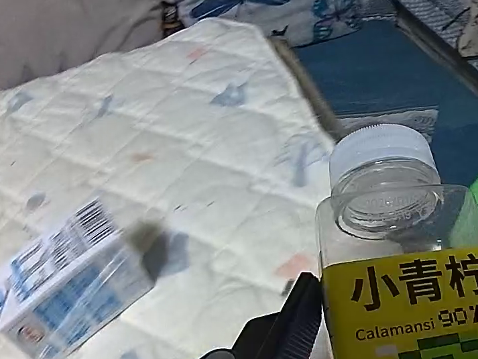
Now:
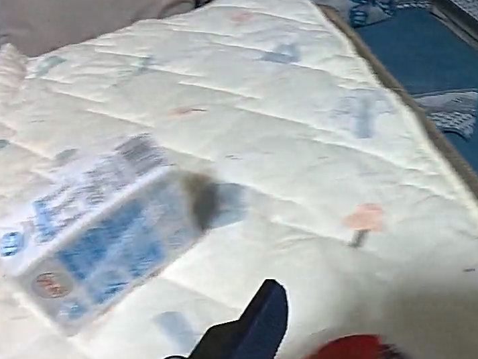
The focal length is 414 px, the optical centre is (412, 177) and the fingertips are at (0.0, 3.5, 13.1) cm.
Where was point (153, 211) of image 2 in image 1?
[108, 270]
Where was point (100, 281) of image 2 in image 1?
[69, 327]
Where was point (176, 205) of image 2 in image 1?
[127, 263]
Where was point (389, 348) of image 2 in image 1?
out of view
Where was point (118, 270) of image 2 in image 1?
[83, 318]
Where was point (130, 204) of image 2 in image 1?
[89, 267]
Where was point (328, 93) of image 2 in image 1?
[270, 139]
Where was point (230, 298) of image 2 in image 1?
[178, 340]
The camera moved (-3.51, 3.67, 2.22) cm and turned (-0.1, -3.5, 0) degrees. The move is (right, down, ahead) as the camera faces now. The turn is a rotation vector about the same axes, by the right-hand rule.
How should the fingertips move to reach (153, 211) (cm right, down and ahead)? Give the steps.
In image 1: (108, 270)
Lens distortion: too large to triangulate
Depth ≈ 17.8 cm
Right of the camera ≈ -13.0 cm
Down from the camera ≈ 1.7 cm
Offset = (right, down, depth) - fingertips = (-13.0, 1.7, 17.8) - (0.0, 3.5, 13.1) = (-13.0, -1.8, 4.7) cm
Between the fingers? no
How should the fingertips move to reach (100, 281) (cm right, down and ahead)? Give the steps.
In image 1: (69, 327)
Lens distortion: too large to triangulate
Depth ≈ 16.4 cm
Right of the camera ≈ -16.2 cm
Down from the camera ≈ 5.4 cm
Offset = (right, down, depth) - fingertips = (-16.2, 5.4, 16.4) - (0.0, 3.5, 13.1) = (-16.2, 1.9, 3.3) cm
Between the fingers? no
